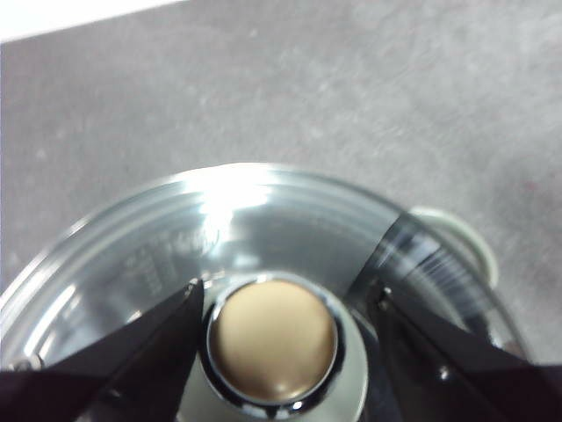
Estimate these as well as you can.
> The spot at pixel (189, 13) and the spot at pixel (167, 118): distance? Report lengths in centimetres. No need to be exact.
22 centimetres
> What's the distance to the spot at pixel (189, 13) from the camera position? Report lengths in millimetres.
582 millimetres
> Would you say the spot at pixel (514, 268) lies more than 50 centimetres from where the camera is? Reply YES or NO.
NO
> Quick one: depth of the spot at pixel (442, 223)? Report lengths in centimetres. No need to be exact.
25 centimetres
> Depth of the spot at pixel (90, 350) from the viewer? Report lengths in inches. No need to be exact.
3 inches
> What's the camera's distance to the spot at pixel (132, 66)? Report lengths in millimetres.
500 millimetres
